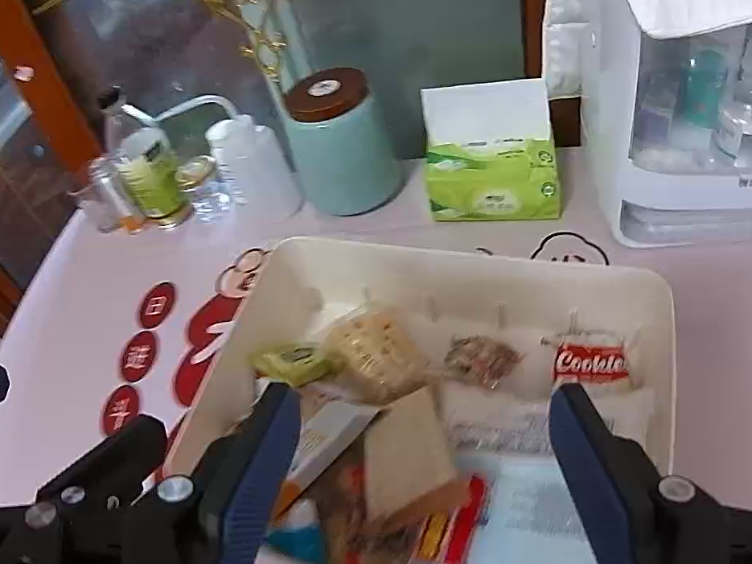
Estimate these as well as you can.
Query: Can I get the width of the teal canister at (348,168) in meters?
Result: 0.097 metres
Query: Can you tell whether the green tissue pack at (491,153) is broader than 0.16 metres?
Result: no
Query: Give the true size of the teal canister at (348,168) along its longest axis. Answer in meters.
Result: 0.152 metres
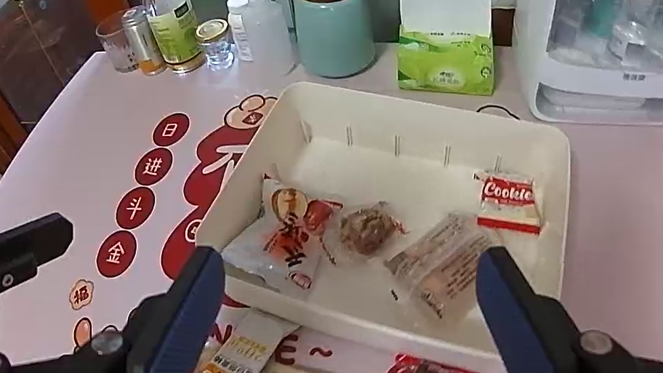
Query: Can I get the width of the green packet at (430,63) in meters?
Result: 0.074 metres
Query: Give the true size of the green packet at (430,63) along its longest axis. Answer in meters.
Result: 0.123 metres
